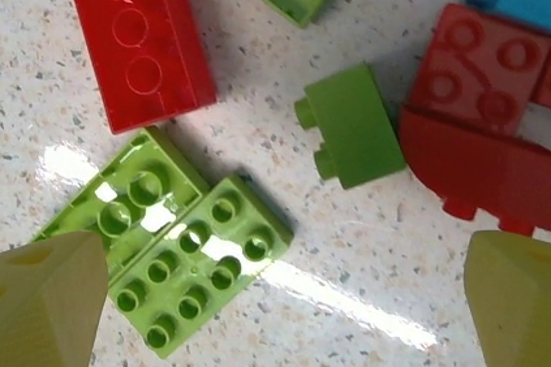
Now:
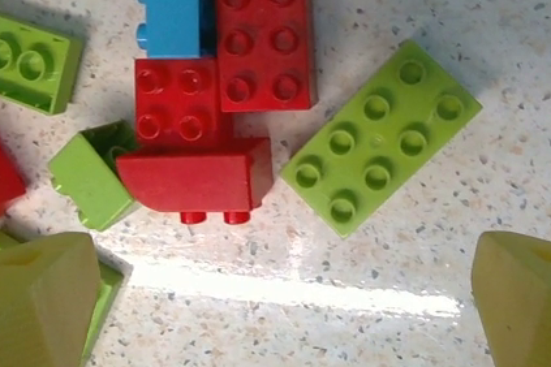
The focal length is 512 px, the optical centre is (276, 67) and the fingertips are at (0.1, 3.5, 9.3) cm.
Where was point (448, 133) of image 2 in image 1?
out of view
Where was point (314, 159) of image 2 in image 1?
out of view
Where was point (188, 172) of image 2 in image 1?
[493, 160]
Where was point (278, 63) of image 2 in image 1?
out of view
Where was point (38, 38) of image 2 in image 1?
out of view
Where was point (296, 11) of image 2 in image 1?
out of view
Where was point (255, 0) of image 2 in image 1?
out of view
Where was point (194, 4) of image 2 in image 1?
out of view
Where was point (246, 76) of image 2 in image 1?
out of view
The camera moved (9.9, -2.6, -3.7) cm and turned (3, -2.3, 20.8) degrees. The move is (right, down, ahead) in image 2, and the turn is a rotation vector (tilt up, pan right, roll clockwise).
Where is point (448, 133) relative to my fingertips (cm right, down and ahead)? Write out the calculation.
Same point in image 1: out of view, so can't triangulate
Depth by eye ≈ 16.2 cm
Right of the camera = (x - centre x) * depth / focal length = (448 - 276) * 16.2 / 512 = 5.4 cm
Down from the camera = (y - centre y) * depth / focal length = (133 - 67) * 16.2 / 512 = 2.1 cm
From the fingertips = (right, down, depth) - fingertips = (5.4, 2.1, 16.2) - (0.1, 3.5, 9.3) = (5.3, -1.4, 6.9) cm
Between the fingers? no
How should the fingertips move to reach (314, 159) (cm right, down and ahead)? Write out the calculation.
Same point in image 1: out of view, so can't triangulate
Depth by eye ≈ 17.3 cm
Right of the camera = (x - centre x) * depth / focal length = (314 - 276) * 17.3 / 512 = 1.3 cm
Down from the camera = (y - centre y) * depth / focal length = (159 - 67) * 17.3 / 512 = 3.1 cm
From the fingertips = (right, down, depth) - fingertips = (1.3, 3.1, 17.3) - (0.1, 3.5, 9.3) = (1.2, -0.4, 8.0) cm
Between the fingers? no
